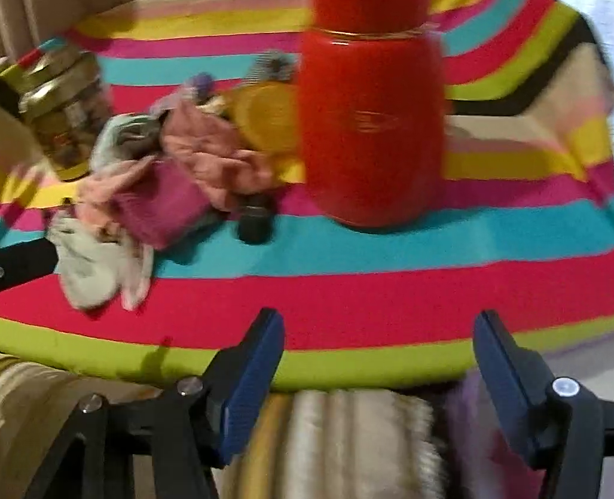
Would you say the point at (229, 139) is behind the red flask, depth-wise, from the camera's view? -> yes
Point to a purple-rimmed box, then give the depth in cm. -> not in view
